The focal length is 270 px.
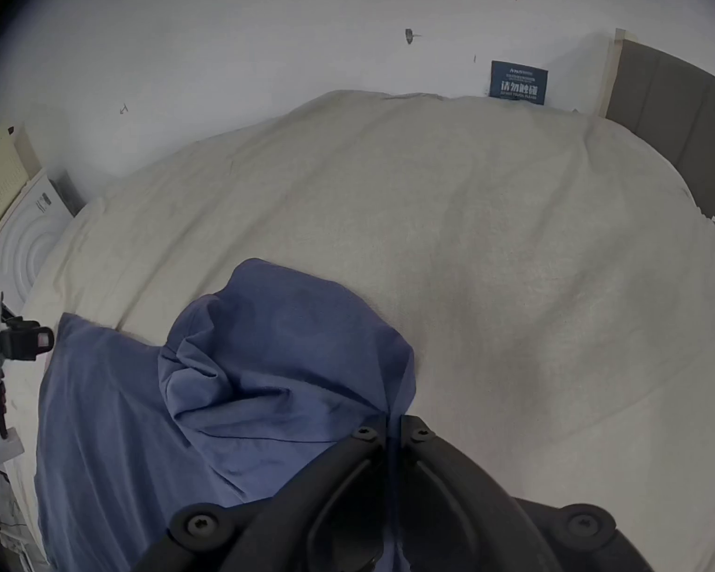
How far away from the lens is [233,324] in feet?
0.61

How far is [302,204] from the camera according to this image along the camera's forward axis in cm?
28.8

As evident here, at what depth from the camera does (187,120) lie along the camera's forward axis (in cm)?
66.4

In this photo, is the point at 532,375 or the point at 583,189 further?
the point at 583,189

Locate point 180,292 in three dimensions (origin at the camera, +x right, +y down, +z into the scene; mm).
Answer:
(-187, 4, 243)

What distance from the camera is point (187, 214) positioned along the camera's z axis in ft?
1.12

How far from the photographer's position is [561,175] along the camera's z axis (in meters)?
0.25

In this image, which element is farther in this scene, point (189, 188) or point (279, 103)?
point (279, 103)

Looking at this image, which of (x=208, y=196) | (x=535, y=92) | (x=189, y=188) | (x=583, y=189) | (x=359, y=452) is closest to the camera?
(x=359, y=452)

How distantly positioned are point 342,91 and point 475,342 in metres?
0.70

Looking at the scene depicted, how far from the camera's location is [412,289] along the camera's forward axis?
7.58 inches

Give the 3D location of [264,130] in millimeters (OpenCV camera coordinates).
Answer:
(-217, -348, 516)

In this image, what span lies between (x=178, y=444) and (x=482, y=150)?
1.516 feet

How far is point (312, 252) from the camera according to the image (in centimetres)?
23.8

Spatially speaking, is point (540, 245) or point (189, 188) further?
point (189, 188)

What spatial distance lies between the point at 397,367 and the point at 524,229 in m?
0.17

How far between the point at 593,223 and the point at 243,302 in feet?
1.11

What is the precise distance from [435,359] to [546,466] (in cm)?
9.9

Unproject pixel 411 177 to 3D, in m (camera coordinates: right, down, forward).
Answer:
(0.059, -0.125, 0.286)

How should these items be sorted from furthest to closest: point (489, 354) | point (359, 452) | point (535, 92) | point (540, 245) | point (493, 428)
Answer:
point (535, 92) > point (540, 245) > point (489, 354) > point (493, 428) > point (359, 452)

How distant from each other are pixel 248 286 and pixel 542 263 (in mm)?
239

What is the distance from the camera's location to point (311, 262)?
23.0 centimetres

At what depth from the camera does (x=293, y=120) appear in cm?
50.6
